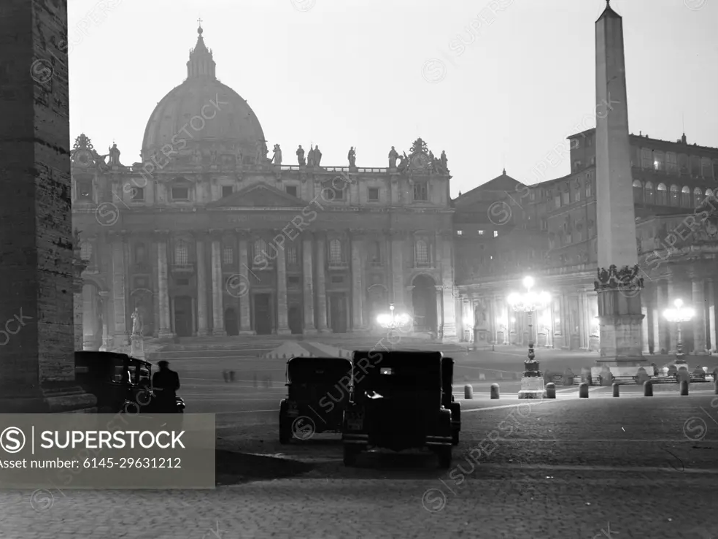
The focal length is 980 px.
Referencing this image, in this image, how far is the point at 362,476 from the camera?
1329 centimetres

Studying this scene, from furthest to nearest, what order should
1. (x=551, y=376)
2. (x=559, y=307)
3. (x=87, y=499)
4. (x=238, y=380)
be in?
1. (x=559, y=307)
2. (x=238, y=380)
3. (x=551, y=376)
4. (x=87, y=499)

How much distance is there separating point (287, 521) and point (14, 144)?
627 cm

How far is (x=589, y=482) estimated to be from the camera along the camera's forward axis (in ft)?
40.0

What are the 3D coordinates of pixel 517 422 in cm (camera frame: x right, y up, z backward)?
(337, -325, -2074)

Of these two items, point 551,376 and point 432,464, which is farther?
point 551,376

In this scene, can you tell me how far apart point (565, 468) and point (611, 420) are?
759 cm

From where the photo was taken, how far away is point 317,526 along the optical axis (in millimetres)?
9452

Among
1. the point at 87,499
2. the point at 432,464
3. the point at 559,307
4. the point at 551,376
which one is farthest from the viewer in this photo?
the point at 559,307

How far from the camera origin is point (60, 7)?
1342 centimetres

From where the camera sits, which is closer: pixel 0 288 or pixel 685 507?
pixel 685 507

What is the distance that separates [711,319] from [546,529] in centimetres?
4775

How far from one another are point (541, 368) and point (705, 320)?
10.7 m

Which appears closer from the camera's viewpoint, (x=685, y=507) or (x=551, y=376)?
(x=685, y=507)

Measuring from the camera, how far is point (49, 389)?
1245 cm

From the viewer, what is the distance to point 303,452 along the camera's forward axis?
16405mm

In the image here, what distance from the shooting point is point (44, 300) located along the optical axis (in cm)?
1255

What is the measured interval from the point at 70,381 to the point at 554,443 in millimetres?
8117

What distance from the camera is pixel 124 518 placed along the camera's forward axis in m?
9.89

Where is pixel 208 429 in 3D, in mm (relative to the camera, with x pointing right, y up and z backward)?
(-3009, -3198, -19494)

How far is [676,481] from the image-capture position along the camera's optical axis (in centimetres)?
1212

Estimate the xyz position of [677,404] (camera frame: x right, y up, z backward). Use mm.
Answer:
(8087, -3418, -24812)

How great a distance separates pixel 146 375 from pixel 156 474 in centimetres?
588
